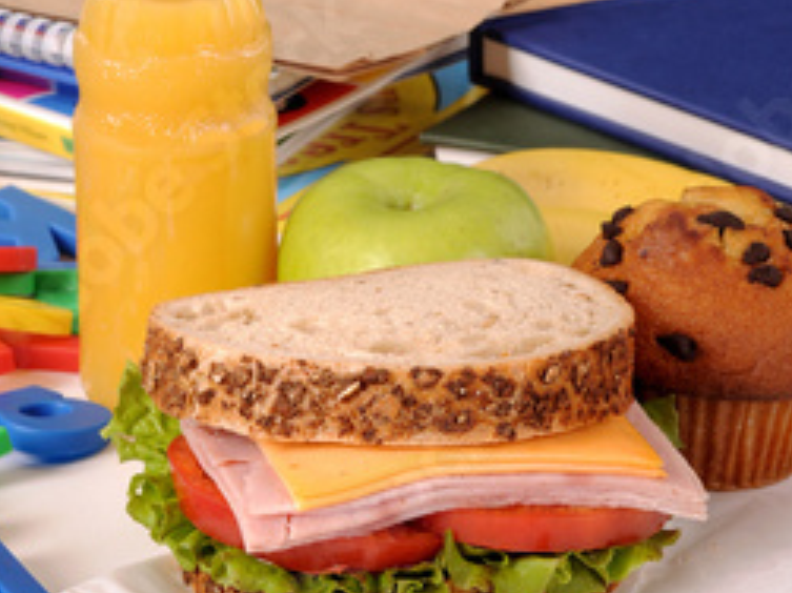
Which object has the greater depth, the cheese slice at (455, 462) or the bottle of orange juice at (171, 124)?
the bottle of orange juice

Compute the real length of the whole grain bread slice at (396, 354). Report lengths in cm.
11.7 centimeters

